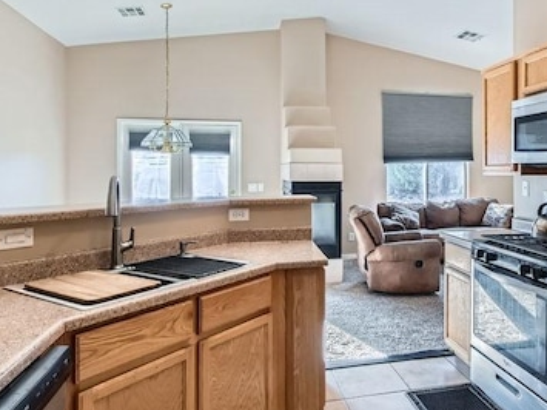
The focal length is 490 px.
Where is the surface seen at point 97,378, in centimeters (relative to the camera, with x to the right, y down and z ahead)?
(-55, 55, 172)

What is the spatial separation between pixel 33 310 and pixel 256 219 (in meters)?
1.47

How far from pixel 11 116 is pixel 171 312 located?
434 cm

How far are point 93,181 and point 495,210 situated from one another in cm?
557

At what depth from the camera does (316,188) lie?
20.3ft

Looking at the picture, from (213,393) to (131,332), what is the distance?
0.55 m

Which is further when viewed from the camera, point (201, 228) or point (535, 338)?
point (201, 228)

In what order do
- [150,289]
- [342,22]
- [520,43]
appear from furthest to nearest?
[342,22] > [520,43] > [150,289]

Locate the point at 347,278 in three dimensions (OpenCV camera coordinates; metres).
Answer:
(0.96, 0.92, 6.17)

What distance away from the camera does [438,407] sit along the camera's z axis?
108 inches

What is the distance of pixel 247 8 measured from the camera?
5.70 metres

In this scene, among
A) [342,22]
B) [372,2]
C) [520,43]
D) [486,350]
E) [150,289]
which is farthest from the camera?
[342,22]

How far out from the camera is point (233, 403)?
7.43 ft

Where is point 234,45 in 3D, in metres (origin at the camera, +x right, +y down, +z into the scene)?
(-0.52, -2.25, 6.86)

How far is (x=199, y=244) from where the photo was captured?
2827 mm

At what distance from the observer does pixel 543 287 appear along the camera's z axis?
2.15m

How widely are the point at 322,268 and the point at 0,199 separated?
4.02 metres

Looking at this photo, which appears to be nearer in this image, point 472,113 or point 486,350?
point 486,350

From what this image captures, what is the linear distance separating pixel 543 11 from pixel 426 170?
4433 millimetres

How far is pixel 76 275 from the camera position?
2212mm

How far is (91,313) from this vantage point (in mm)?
1676

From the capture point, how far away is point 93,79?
22.3ft
